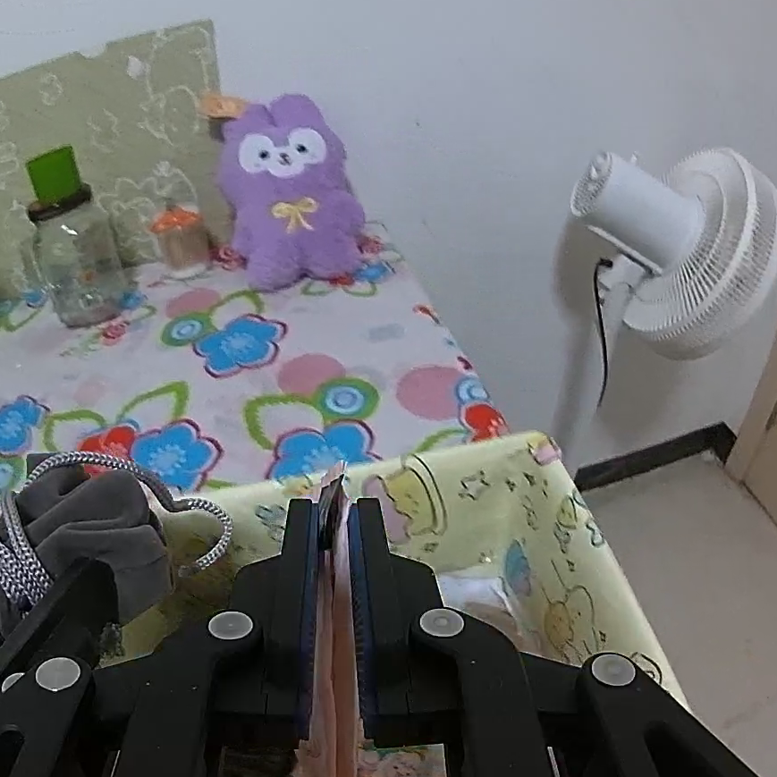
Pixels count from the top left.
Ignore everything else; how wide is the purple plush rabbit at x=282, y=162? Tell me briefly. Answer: roughly 4.9 inches
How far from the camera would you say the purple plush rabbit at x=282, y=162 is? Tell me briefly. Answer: Maybe 20.9 inches.
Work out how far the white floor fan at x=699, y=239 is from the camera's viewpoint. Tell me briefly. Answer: Looks like 21.1 inches.
